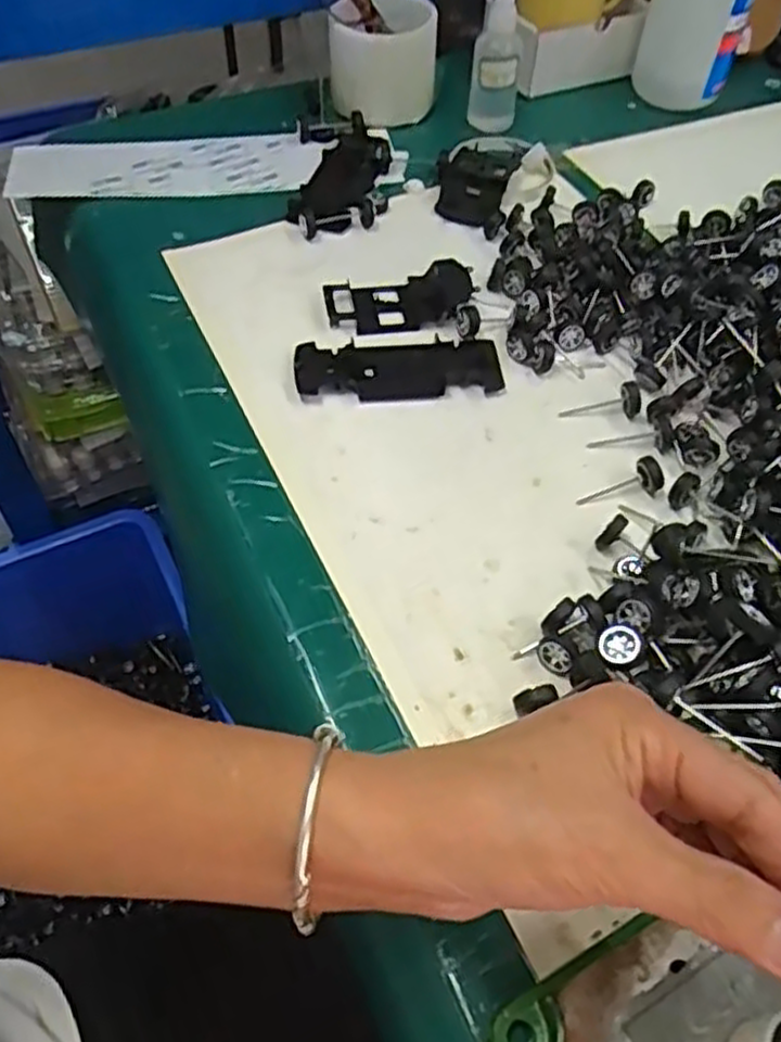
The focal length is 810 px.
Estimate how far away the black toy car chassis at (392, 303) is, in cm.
53.6
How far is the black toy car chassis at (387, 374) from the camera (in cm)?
50.1
